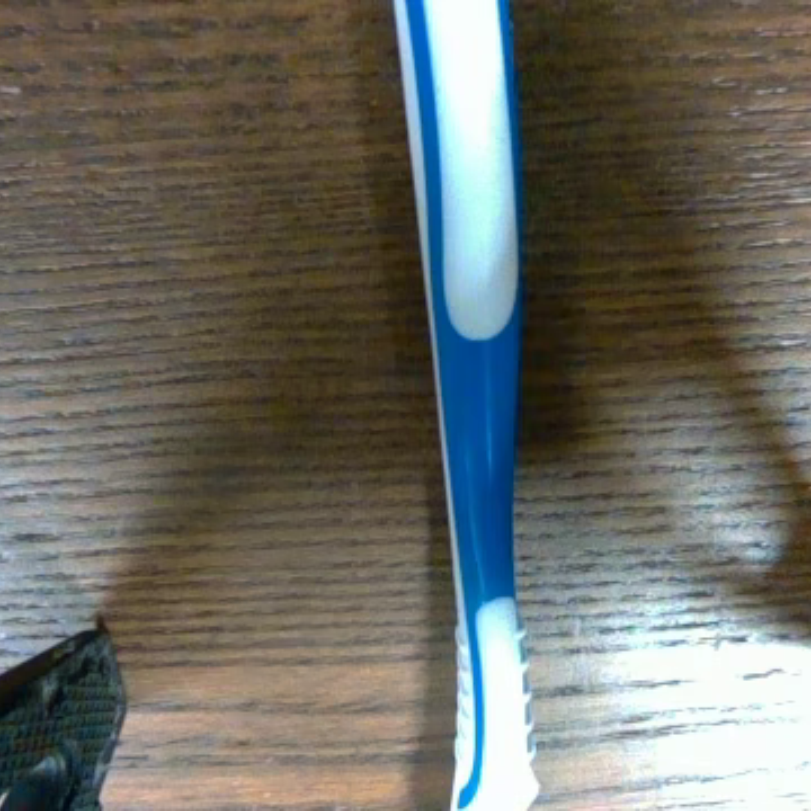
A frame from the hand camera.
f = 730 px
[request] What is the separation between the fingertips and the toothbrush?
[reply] 7.4 cm.
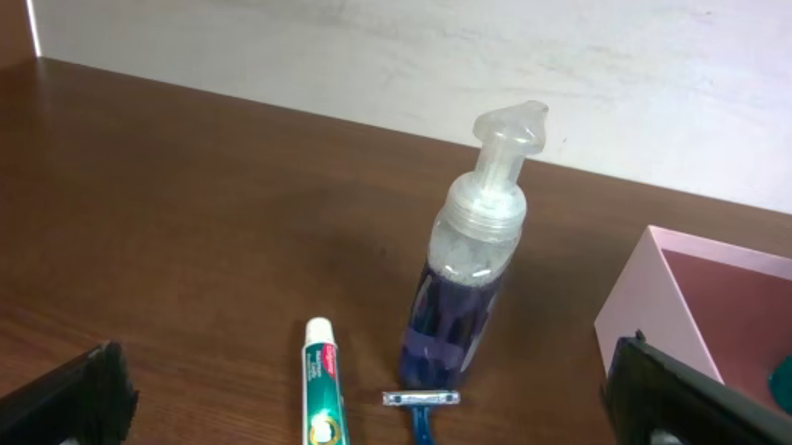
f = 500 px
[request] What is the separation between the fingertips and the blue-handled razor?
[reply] 21.2 cm.
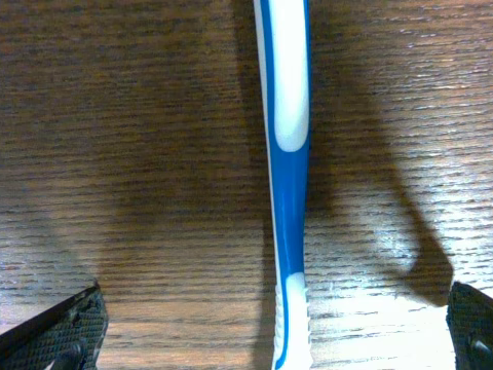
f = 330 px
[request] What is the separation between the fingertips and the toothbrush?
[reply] 7.4 cm.
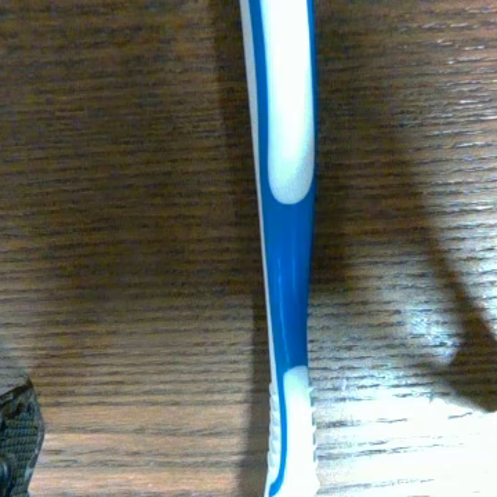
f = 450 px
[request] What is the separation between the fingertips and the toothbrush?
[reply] 7.4 cm.
